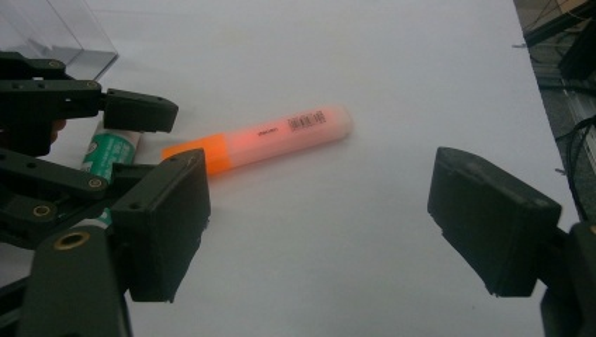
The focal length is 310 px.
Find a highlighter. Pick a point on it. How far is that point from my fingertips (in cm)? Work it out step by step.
Where the fingertips would meet: at (321, 186), depth ~ 11.2 cm
Highlighter: at (236, 148), depth ~ 18.6 cm
Forward = object depth - fingertip depth = 18.6 - 11.2 = 7.4 cm
Right of the fingertips ~ -4.6 cm
Down from the fingertips ~ -1.9 cm
Total distance = sqrt(forward**2 + right**2 + down**2) = sqrt(7.4**2 + (-4.6)**2 + (-1.9)**2) = 8.9 cm
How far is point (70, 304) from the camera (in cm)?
4.8
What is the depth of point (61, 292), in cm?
5.0
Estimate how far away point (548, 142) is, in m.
0.188
